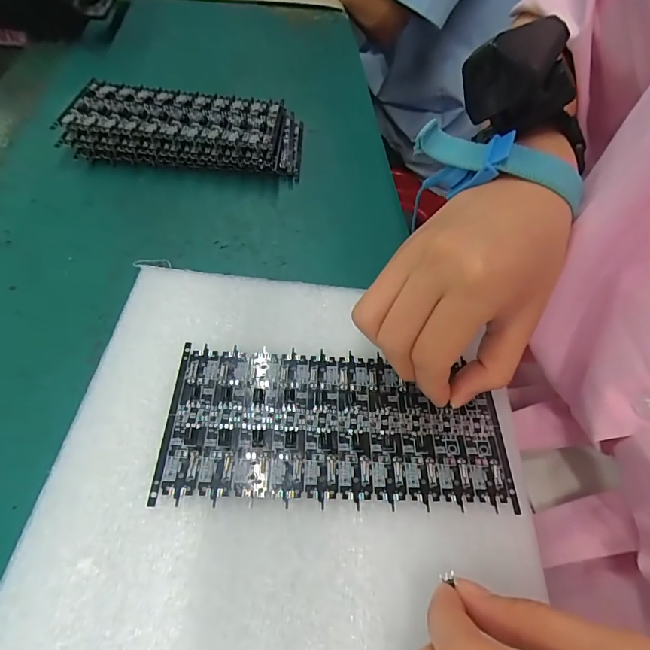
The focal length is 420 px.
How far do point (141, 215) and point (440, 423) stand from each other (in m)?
0.24

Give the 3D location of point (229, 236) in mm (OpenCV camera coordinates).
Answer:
(-67, -62, 294)

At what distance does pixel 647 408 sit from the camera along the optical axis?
0.583ft

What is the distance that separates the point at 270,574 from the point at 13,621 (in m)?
0.10

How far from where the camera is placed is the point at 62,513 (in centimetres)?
17.7

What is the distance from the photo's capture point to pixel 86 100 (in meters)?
0.33

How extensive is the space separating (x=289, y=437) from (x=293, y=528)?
0.04 metres

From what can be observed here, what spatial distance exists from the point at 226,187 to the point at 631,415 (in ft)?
0.95

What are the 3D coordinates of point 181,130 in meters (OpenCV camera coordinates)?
(-0.110, -0.149, 0.322)

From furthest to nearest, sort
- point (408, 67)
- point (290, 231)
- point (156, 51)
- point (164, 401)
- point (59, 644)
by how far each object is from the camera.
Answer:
point (408, 67) → point (156, 51) → point (290, 231) → point (164, 401) → point (59, 644)

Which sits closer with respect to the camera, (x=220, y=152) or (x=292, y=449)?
(x=292, y=449)

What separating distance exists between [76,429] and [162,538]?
0.07 metres

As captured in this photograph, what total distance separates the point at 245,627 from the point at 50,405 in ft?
0.47

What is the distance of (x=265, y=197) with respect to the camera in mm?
320

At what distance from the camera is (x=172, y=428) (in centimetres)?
20.0

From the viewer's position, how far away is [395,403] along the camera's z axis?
8.53 inches

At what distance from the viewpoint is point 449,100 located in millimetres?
672

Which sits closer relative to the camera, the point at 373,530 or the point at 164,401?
the point at 373,530

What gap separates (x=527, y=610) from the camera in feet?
0.46

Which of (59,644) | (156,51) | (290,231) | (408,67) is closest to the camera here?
(59,644)

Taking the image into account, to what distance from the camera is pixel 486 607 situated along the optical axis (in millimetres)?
147

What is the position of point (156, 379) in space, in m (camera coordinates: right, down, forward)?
(-0.087, 0.028, 0.217)

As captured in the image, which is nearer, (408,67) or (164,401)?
(164,401)
